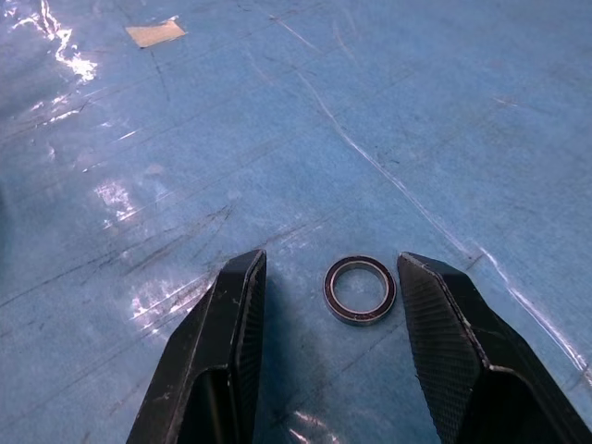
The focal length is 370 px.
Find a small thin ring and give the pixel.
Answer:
(359, 290)

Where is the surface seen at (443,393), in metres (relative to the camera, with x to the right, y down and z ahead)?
(0.033, 0.037, 0.079)

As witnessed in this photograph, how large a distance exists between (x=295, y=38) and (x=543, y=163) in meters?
0.12

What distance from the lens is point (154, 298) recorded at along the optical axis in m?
0.11

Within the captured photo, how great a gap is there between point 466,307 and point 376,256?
1.55 inches

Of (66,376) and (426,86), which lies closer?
(66,376)

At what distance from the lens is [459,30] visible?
181 mm

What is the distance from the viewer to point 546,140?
0.448 ft

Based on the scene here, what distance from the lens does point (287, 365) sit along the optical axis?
96mm

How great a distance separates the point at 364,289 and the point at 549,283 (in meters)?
0.05

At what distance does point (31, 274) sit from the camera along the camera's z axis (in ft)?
0.38

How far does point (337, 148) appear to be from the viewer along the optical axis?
139 mm

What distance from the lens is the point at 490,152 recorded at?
13.4cm

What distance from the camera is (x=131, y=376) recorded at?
0.317ft

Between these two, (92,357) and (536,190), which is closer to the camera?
(92,357)

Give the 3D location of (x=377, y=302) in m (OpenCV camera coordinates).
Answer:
(0.025, 0.023, 0.104)

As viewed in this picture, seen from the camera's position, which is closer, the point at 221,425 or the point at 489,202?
the point at 221,425
